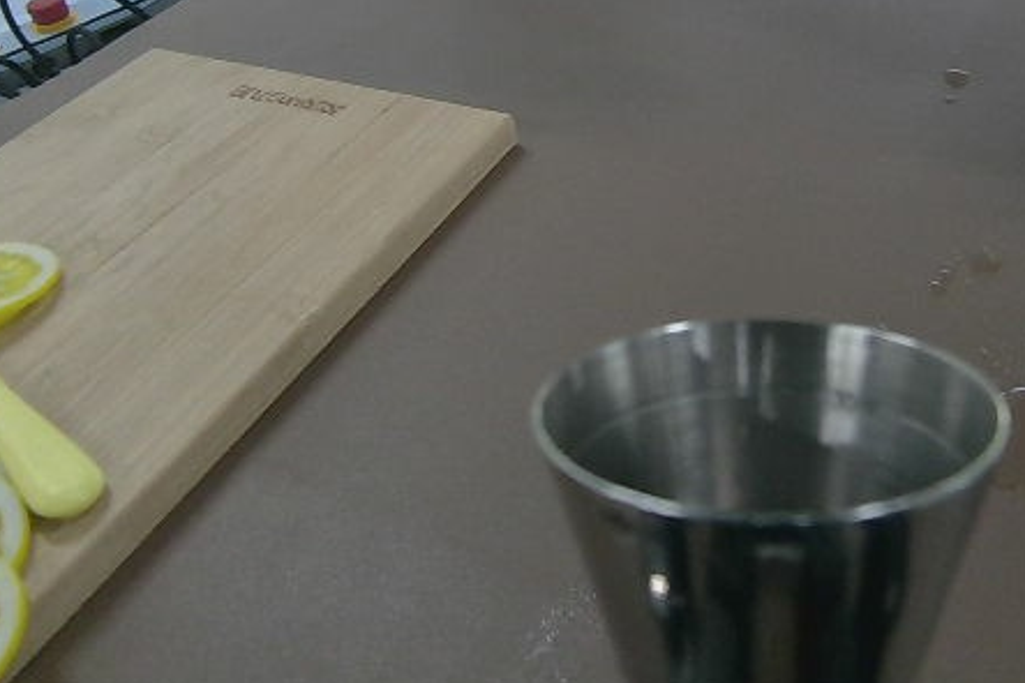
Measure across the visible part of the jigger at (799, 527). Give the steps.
Real size: about 4.0 cm
Endpoints: (573, 527), (970, 527)
Size in pixels = 970 - 573 = 397 px
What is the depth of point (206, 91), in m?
0.554
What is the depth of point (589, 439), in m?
0.125
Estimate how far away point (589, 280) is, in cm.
43.5
